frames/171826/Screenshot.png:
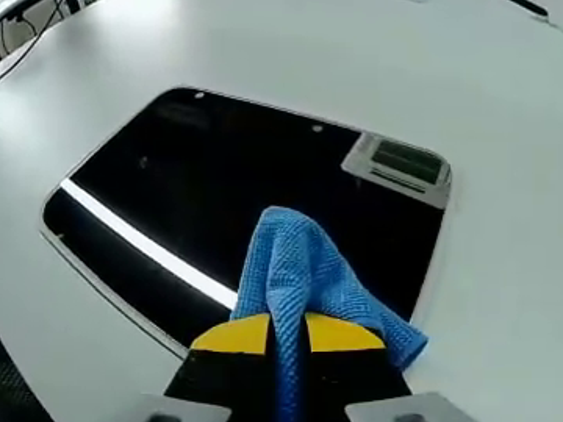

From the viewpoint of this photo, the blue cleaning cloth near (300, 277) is 0.116 meters away.
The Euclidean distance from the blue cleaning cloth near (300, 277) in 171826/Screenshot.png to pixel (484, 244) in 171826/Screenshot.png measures 0.100 meters.
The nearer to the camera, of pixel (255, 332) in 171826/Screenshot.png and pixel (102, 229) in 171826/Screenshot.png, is pixel (255, 332) in 171826/Screenshot.png.
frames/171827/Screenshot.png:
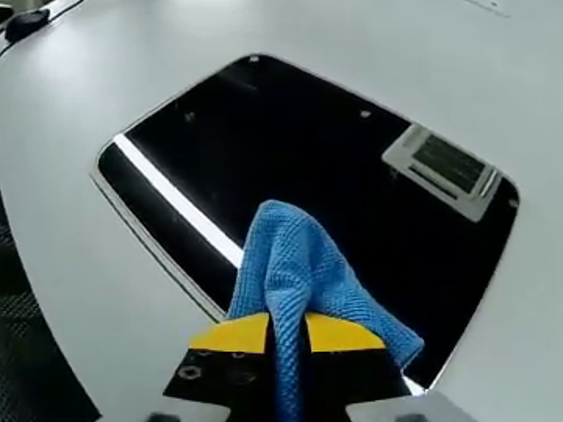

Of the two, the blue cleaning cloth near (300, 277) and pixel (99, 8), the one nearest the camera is the blue cleaning cloth near (300, 277).
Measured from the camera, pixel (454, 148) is 0.179 meters away.
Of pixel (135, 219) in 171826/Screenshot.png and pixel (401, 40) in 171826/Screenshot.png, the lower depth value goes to pixel (135, 219) in 171826/Screenshot.png.
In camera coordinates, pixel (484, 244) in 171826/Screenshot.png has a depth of 0.145 meters.
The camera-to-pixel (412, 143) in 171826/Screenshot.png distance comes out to 0.193 meters.
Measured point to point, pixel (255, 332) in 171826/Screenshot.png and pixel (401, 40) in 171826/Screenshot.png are 0.310 meters apart.
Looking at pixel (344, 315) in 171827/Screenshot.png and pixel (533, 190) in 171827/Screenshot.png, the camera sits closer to pixel (344, 315) in 171827/Screenshot.png.
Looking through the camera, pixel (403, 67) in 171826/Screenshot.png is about 0.250 meters away.
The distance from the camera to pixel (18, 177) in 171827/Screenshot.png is 0.188 meters.
